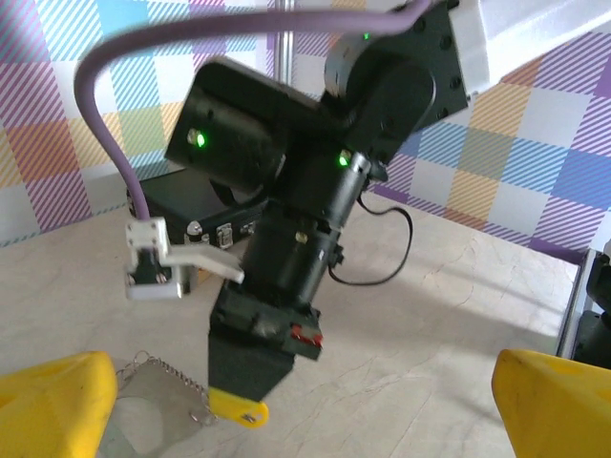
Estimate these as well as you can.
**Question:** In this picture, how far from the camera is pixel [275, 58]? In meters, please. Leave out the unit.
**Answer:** 0.926

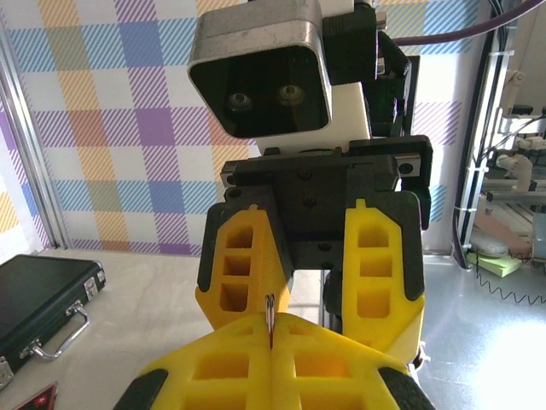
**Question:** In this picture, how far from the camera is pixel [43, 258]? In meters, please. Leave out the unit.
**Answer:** 0.691

